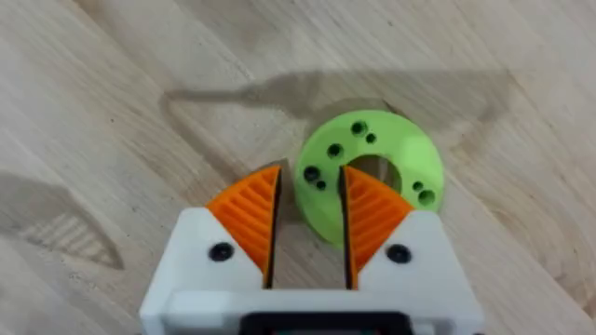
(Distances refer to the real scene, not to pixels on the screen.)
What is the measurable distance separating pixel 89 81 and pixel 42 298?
0.155 m

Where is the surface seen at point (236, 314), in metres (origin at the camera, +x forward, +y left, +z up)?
(0.108, 0.021, -0.048)

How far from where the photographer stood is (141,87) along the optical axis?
0.213 m

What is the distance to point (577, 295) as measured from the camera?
0.234 m

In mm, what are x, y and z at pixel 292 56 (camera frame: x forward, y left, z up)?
(210, 6, 66)

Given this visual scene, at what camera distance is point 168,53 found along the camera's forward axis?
21.0cm

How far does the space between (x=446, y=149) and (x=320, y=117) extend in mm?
83

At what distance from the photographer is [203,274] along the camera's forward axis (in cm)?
12.9

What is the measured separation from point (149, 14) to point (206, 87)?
2.15 inches

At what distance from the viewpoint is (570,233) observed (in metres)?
0.227

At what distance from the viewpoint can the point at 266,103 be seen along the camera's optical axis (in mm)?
214

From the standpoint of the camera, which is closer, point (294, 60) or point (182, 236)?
point (182, 236)

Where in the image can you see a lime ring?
(372, 172)

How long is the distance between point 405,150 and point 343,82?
57mm

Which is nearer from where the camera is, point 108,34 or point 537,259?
point 108,34

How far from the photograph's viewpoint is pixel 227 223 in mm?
160

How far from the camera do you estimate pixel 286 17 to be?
8.12 inches
